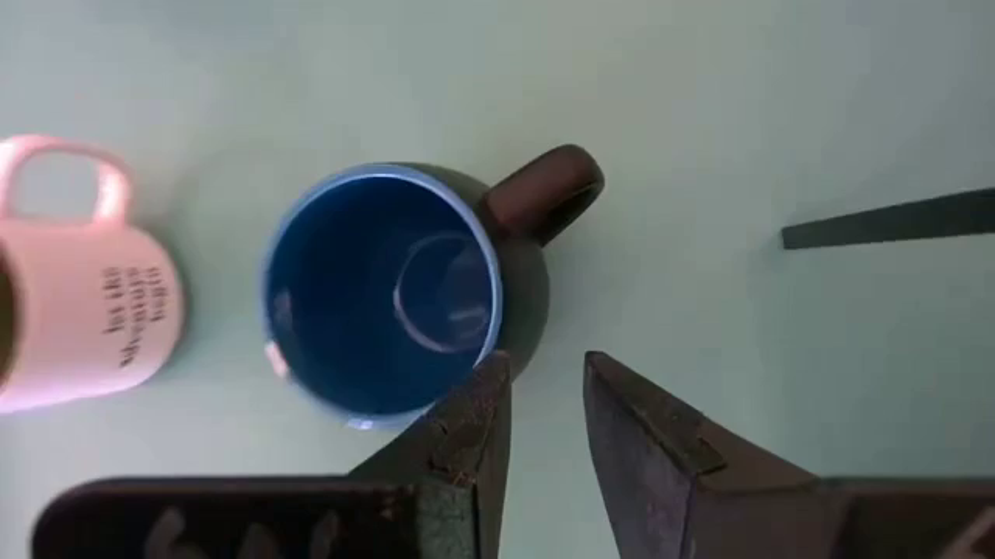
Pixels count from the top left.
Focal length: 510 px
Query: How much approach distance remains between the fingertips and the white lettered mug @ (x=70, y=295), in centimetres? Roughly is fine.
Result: approx. 11 cm
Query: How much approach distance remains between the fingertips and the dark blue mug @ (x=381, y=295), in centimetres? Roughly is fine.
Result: approx. 11 cm
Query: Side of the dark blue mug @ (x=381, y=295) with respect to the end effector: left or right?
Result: left
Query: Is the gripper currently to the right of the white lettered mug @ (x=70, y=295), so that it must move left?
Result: yes
